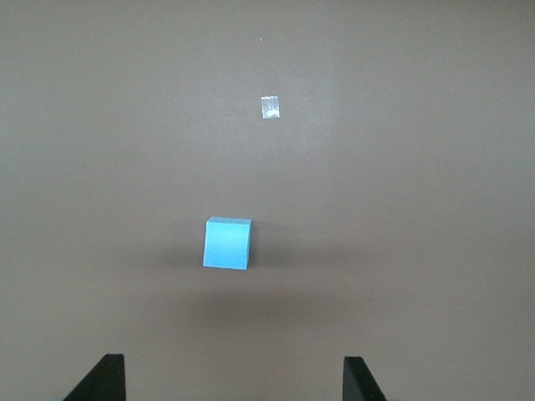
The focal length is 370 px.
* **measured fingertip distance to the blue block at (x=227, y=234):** 32.9 cm
